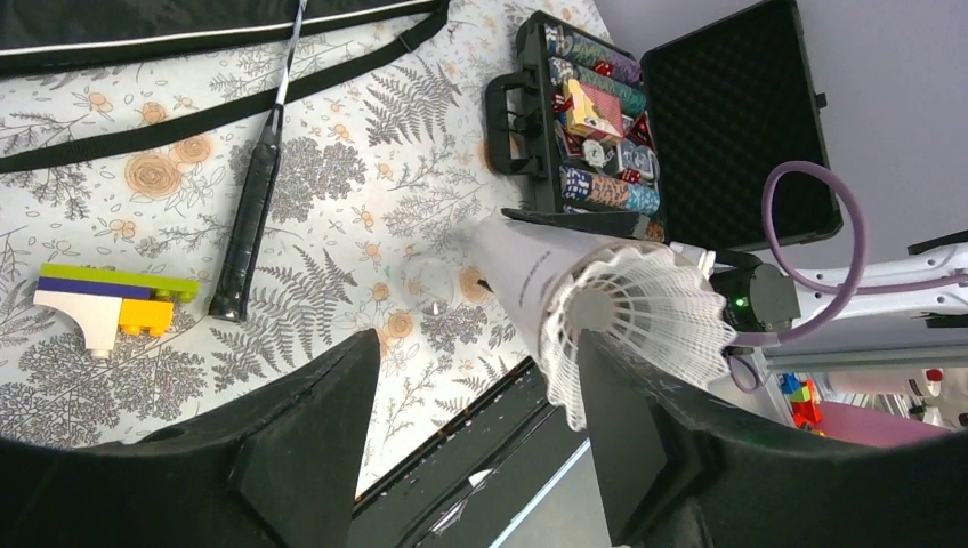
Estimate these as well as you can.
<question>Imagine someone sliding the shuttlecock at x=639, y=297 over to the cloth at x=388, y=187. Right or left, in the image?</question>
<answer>left</answer>
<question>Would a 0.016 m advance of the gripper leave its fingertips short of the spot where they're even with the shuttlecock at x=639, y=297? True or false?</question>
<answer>true</answer>
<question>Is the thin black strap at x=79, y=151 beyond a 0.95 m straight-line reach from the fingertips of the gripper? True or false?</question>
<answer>false</answer>
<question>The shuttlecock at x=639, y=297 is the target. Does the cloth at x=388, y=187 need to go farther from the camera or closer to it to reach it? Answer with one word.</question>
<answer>closer</answer>
